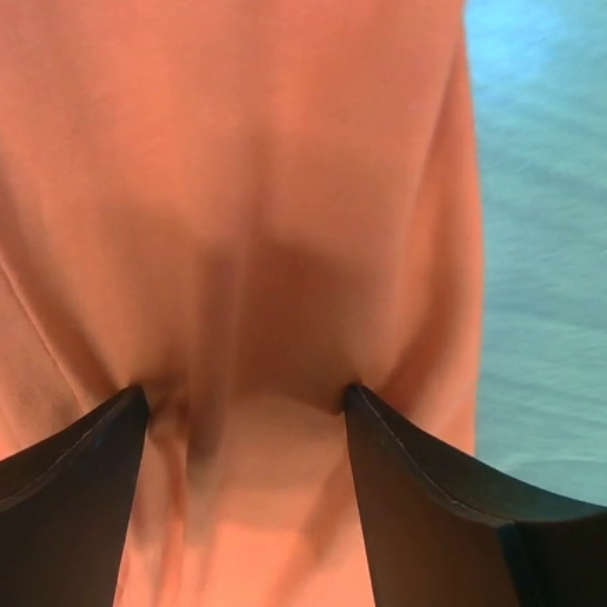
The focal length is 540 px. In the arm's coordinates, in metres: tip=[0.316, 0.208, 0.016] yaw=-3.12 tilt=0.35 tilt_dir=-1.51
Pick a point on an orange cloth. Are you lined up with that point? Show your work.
Orange cloth: at (203, 199)
Going straight down, the gripper lands at: (242, 398)
Offset right in the image ≈ -0.007 m
Offset up in the image ≈ 0.056 m
Image right, in the arm's axes = (cos(yaw), sin(yaw)) = (cos(-3.12), sin(-3.12)) = (-1.000, -0.022)
Image up, in the arm's axes = (-sin(yaw), cos(yaw)) = (0.022, -1.000)
Move = offset right * image right + offset up * image up = -0.007 * (-1.000, -0.022) + 0.056 * (0.022, -1.000) = (0.008, -0.056) m
Target = tip + move = (0.316, 0.208) + (0.008, -0.056) = (0.324, 0.152) m
Length of the move = sqrt(0.008^2 + (-0.056)^2) = 0.057 m
Lined up (within 0.02 m)? 0.057 >= 0.02, so no
